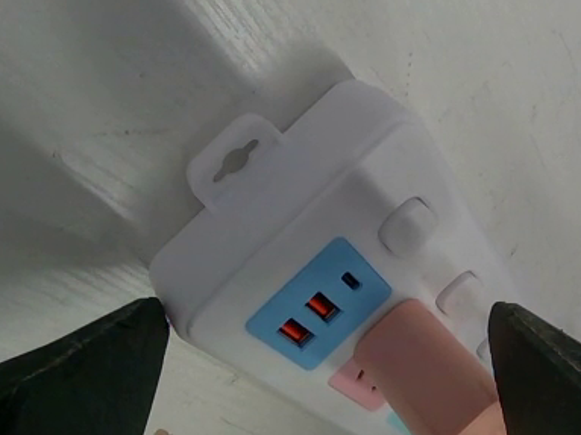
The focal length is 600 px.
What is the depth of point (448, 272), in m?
0.172
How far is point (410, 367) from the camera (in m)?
0.159
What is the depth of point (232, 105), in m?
0.149
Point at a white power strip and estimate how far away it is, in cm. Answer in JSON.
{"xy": [336, 219], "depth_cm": 14.2}
